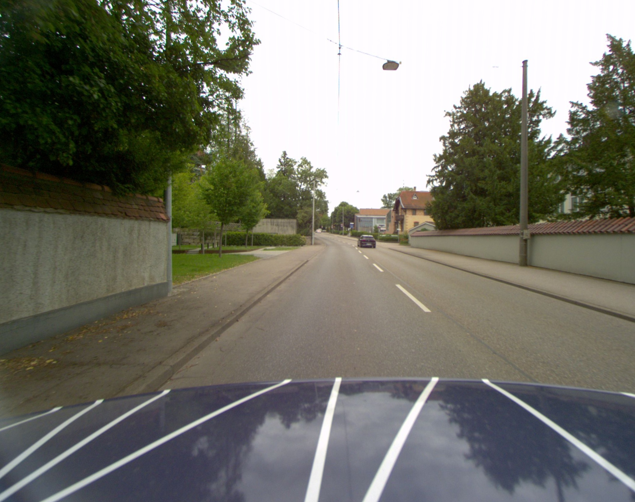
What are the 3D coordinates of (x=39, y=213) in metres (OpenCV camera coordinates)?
(-3.56, -0.50, 3.98)

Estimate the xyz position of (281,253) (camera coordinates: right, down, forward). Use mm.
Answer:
(-2653, 154, 22737)

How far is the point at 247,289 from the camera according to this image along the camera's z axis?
27.6ft

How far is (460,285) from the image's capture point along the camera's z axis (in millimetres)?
9114

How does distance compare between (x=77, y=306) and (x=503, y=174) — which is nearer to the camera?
(x=77, y=306)

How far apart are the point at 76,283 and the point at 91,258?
411 millimetres

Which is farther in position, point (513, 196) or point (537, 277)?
point (513, 196)

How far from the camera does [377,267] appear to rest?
45.9 ft

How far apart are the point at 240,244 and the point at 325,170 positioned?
103 feet

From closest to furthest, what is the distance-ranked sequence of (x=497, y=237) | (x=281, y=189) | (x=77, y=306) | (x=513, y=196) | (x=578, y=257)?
1. (x=77, y=306)
2. (x=578, y=257)
3. (x=497, y=237)
4. (x=513, y=196)
5. (x=281, y=189)

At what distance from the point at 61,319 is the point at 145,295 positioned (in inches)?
67.7

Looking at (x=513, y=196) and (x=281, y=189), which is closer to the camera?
(x=513, y=196)

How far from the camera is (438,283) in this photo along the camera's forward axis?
9.41 metres

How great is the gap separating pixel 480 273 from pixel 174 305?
11278 mm

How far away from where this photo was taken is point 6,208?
3641 mm

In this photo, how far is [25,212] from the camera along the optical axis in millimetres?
3830

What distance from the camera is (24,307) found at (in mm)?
3891

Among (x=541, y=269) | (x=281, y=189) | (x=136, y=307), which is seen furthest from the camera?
(x=281, y=189)

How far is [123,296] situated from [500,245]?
16.2 meters

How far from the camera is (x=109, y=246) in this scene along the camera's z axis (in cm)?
511

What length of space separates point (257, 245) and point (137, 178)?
30058mm

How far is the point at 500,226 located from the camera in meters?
18.2

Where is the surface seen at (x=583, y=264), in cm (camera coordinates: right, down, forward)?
(924, 48, 919)
